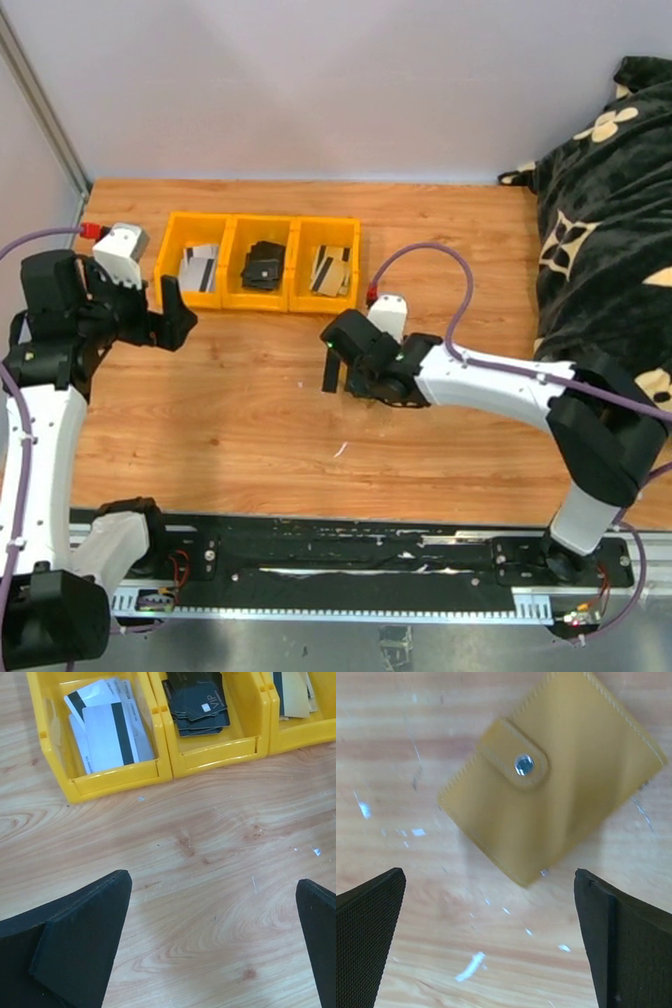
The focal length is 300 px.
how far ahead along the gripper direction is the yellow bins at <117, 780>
18.4 cm
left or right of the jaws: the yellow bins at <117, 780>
left
